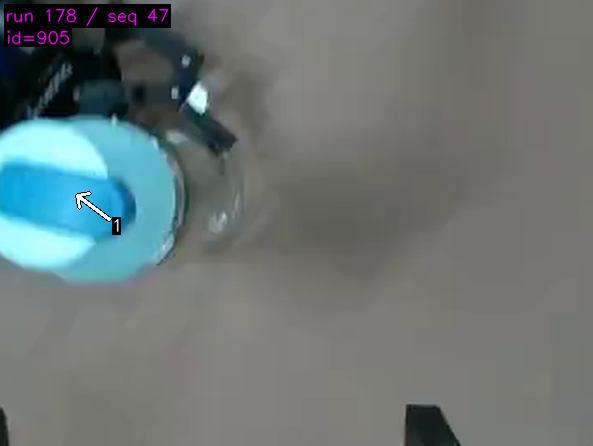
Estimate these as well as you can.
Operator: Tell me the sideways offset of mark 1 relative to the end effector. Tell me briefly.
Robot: Just about 51 millimeters to the left.
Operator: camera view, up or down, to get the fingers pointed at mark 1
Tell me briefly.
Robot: Go up.
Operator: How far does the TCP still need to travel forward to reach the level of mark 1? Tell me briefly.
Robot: 81 millimeters ahead.
